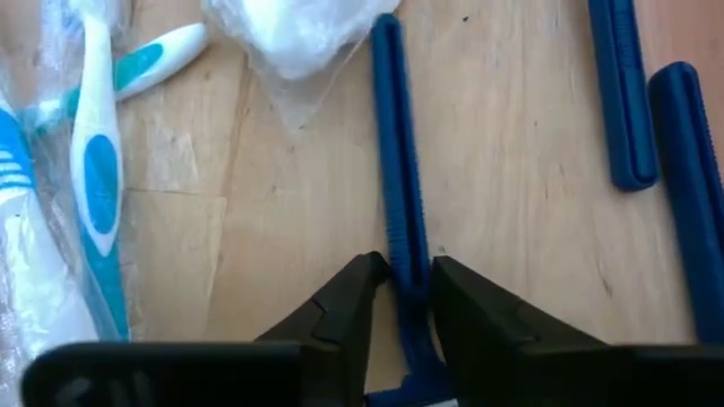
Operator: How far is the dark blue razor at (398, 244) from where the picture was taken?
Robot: Approx. 102 mm
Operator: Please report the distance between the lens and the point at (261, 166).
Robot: Approx. 107 mm
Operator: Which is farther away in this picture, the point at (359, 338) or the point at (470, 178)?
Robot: The point at (470, 178)
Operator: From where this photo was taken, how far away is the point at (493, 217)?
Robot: Approx. 101 mm
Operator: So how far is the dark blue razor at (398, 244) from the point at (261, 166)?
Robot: Approx. 45 mm
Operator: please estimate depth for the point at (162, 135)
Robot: Approx. 105 mm
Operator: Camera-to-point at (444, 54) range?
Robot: Approx. 112 mm
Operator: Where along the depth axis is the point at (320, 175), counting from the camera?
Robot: Approx. 108 mm
